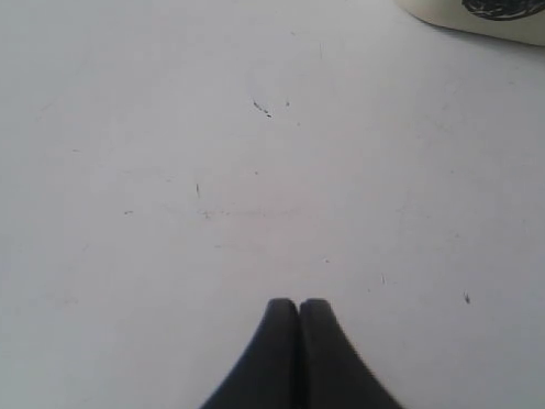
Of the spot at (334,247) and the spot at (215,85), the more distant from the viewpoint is the spot at (215,85).
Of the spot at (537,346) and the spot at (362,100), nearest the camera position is the spot at (537,346).
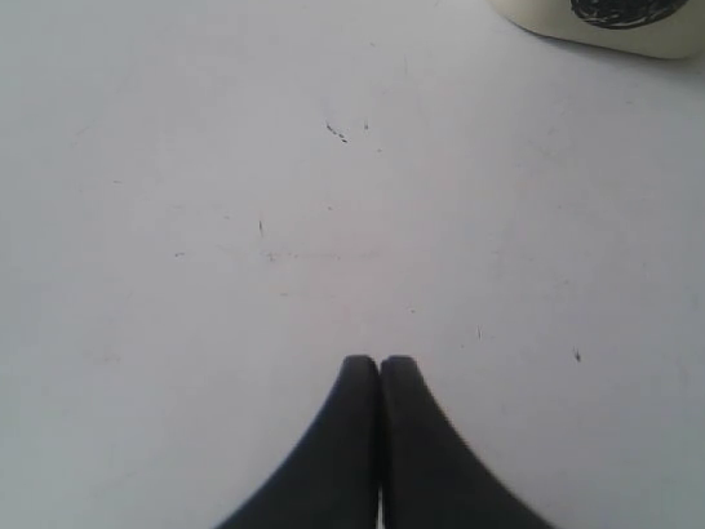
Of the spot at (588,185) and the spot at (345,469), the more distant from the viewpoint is the spot at (588,185).
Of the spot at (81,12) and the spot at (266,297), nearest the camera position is the spot at (266,297).
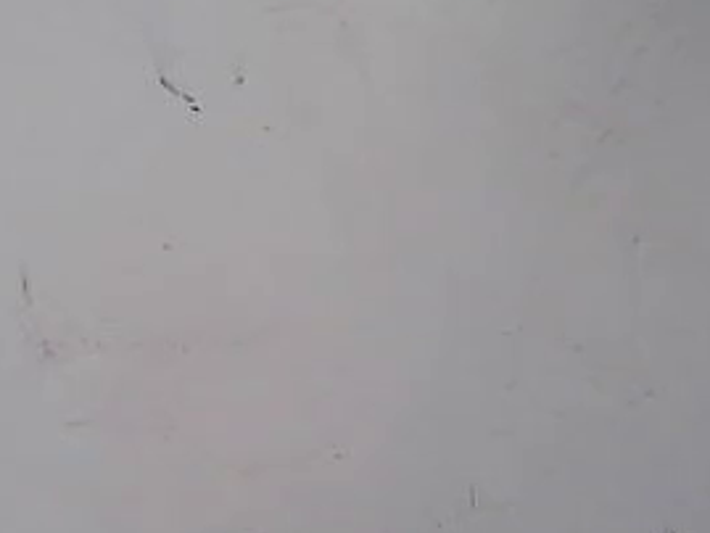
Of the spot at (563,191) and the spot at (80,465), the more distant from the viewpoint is the spot at (563,191).
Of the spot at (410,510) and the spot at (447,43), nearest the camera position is the spot at (410,510).
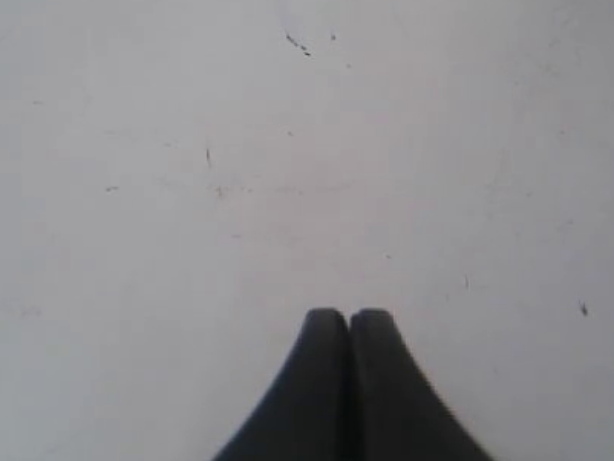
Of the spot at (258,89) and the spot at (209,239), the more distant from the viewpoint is the spot at (258,89).
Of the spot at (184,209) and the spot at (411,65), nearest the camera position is the spot at (184,209).
